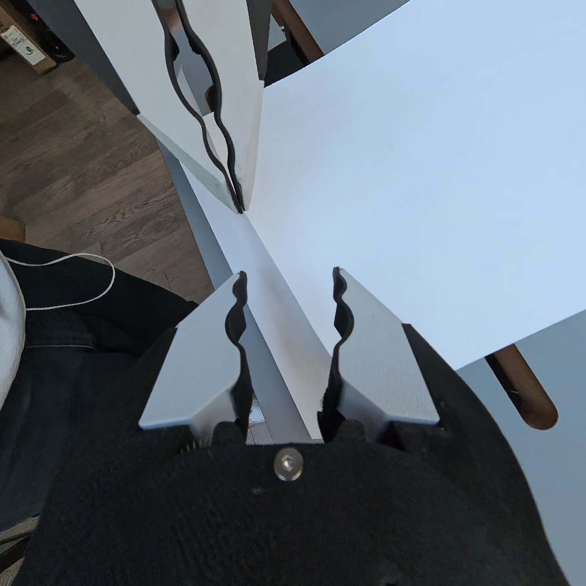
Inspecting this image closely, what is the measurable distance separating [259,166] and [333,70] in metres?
0.108

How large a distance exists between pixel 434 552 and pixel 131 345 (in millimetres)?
476

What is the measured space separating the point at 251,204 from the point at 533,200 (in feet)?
0.689

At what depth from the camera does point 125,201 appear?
1329 mm

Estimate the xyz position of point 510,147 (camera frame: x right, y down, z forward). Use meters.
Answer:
(0.161, -0.108, 0.182)

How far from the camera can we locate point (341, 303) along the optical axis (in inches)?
4.10

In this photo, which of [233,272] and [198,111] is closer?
[233,272]

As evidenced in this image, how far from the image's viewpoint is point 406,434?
2.32 inches

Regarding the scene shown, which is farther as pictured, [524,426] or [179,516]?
[524,426]

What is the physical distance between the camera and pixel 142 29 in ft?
0.308

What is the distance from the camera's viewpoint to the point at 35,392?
0.874ft

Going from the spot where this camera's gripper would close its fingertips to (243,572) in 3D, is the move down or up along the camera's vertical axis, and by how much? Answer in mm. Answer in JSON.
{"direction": "down", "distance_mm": 56}

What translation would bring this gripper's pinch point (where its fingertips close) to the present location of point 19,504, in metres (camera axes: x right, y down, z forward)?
(-0.288, 0.238, 0.108)

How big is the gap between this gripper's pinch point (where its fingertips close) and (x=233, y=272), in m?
0.073

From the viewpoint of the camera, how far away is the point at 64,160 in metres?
1.460

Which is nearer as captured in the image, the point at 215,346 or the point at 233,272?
the point at 215,346

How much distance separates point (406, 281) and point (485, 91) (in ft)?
0.535

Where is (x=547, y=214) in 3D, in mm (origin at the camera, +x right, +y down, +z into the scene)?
(176, -54, 170)

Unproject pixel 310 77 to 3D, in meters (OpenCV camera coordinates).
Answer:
(0.016, -0.196, 0.223)

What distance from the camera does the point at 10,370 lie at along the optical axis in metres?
0.244

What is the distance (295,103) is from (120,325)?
15.89 inches

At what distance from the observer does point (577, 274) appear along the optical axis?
0.162 meters

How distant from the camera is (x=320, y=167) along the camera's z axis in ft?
0.684

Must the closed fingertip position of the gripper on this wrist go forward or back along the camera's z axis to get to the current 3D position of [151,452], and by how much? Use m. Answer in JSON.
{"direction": "back", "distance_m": 0.097}

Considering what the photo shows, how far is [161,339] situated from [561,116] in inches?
11.66

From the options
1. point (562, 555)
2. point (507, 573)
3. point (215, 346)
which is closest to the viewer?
point (507, 573)

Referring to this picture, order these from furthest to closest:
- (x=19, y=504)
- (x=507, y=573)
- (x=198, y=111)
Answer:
(x=19, y=504) → (x=198, y=111) → (x=507, y=573)
